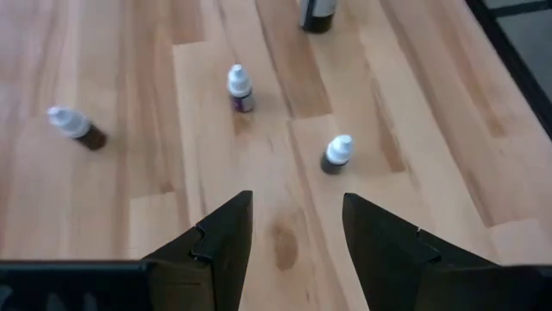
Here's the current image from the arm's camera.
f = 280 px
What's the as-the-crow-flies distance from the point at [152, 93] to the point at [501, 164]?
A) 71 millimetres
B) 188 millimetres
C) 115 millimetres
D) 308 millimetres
D
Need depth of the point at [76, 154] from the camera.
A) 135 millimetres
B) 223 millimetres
B
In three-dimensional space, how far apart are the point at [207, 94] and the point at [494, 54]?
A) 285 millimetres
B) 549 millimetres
A
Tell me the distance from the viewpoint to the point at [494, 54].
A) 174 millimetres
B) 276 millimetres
B
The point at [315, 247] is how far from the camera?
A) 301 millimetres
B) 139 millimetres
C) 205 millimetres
C
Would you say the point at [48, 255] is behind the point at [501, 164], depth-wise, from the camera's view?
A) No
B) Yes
A
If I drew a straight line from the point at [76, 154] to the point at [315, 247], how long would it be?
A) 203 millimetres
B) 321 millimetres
A
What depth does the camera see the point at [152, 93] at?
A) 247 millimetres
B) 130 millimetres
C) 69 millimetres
A
